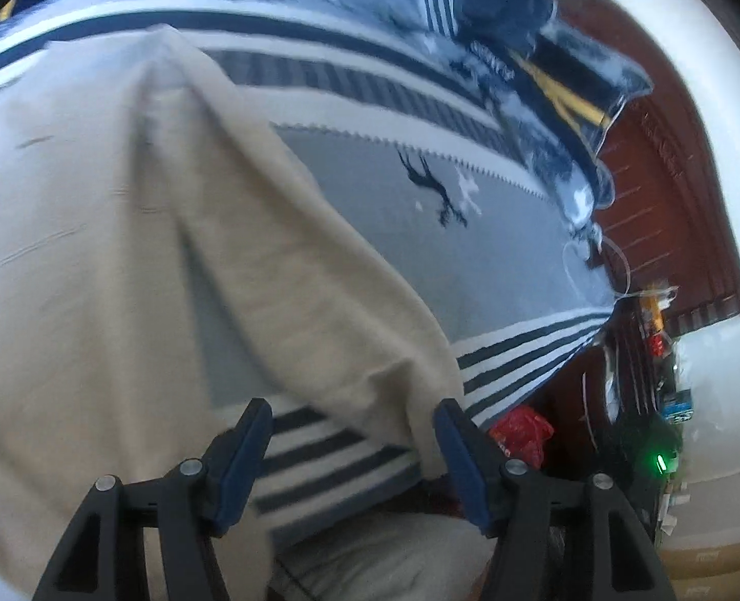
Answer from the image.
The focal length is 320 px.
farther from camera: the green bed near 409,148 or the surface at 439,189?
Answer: Can't see any green bed
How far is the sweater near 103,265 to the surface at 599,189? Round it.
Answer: 88 centimeters
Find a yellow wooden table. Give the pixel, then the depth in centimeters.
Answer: Yellow wooden table not visible
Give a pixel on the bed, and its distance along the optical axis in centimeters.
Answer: 410,244, 29 centimeters
